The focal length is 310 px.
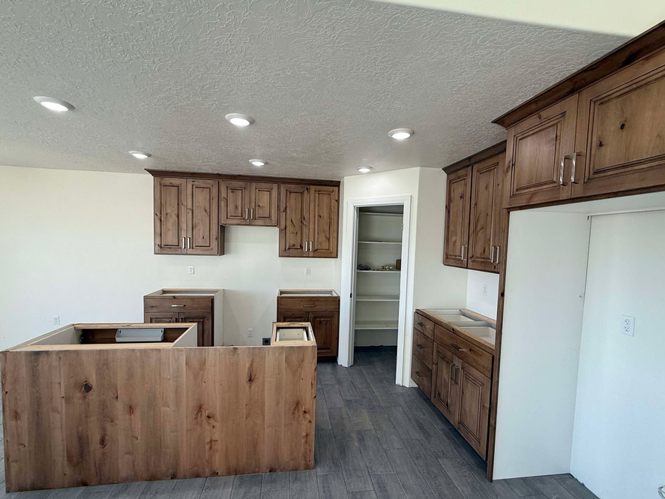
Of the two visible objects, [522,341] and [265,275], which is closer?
[522,341]

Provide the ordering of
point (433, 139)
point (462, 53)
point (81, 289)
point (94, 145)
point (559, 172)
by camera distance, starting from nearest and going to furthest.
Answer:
point (462, 53) → point (559, 172) → point (433, 139) → point (94, 145) → point (81, 289)

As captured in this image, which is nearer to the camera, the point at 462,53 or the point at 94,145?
the point at 462,53

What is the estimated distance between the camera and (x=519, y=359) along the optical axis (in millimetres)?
2040

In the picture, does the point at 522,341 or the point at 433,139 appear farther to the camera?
the point at 433,139

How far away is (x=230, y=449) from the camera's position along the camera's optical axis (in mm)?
2045

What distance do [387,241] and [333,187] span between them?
3.56ft

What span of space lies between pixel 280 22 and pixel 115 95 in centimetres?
125

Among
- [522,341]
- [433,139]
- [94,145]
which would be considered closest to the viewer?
[522,341]

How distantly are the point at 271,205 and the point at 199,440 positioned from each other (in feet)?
9.12

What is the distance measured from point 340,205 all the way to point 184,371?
9.26 ft

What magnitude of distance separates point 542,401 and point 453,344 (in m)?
0.70

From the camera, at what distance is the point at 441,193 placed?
340 cm

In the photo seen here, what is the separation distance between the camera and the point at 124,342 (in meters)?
2.31

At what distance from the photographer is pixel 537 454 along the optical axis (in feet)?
6.84

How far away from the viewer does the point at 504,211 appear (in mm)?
2074

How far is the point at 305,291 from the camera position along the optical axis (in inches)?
173

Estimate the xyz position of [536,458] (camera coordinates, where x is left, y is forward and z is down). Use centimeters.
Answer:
(-141, 208, 145)

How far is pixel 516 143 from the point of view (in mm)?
1966

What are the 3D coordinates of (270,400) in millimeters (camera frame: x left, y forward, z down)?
(425, 2075, 1035)

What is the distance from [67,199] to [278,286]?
9.56 feet

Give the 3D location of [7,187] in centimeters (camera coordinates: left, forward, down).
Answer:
(406, 390, -76)

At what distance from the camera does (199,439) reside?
2008mm
